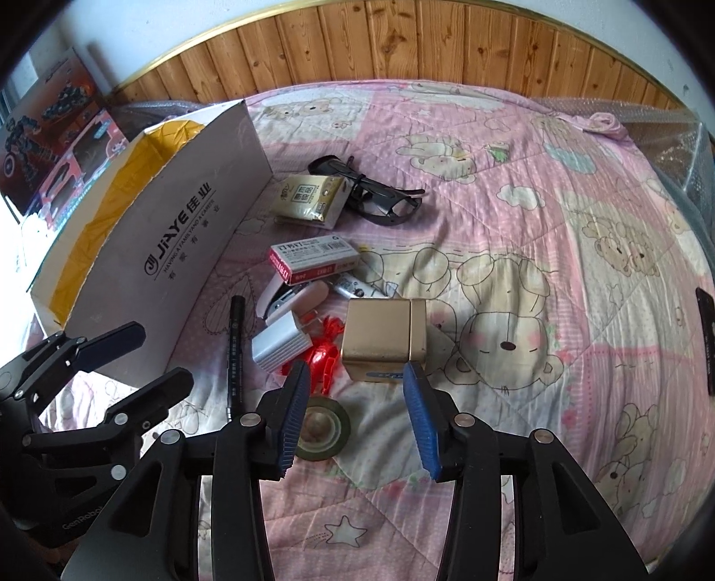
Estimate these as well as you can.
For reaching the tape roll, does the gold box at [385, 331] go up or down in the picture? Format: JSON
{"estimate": "down"}
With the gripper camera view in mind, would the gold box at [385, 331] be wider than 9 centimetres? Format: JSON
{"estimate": false}
